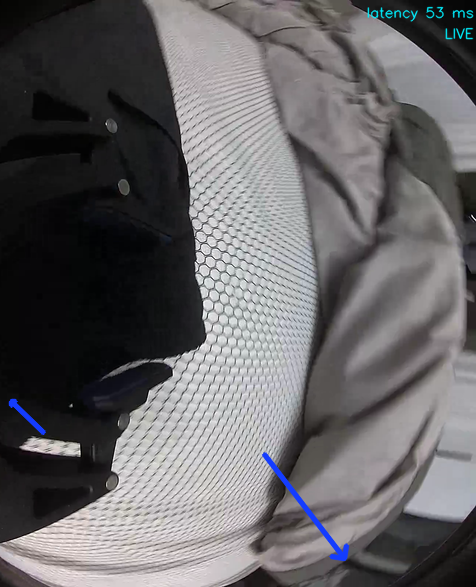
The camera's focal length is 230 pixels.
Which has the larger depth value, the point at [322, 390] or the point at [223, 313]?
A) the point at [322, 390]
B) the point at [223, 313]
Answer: A)
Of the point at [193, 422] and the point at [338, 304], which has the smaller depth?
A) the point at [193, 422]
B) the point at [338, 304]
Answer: A)
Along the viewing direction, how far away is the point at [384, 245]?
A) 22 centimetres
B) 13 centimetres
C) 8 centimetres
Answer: A)
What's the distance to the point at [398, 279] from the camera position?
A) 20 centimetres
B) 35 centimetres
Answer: A)
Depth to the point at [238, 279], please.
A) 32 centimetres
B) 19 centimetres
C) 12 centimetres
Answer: B)
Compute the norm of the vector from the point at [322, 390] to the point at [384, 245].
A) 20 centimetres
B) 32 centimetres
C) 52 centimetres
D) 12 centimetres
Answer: A)
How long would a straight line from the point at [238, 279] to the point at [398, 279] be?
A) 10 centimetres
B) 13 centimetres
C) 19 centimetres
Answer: C)
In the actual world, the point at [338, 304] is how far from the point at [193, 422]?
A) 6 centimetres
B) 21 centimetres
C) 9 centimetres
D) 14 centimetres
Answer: B)
